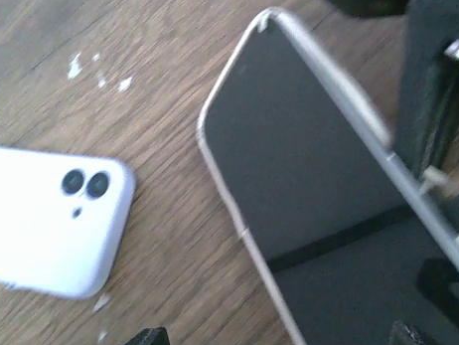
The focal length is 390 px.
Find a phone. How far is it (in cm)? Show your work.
Position in the image: (42, 217)
Edge pixels: (30, 290), (46, 153)
Size in pixels = √((46 − 30)² + (290 − 153)²) = 138 px
Real size ≈ 7.9 cm
Distance = focal length × real size / size in pixels = 390 × 7.9 / 138 = 22.3 cm
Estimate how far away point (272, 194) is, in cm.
16.1
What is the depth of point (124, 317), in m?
0.198
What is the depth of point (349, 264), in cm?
13.3
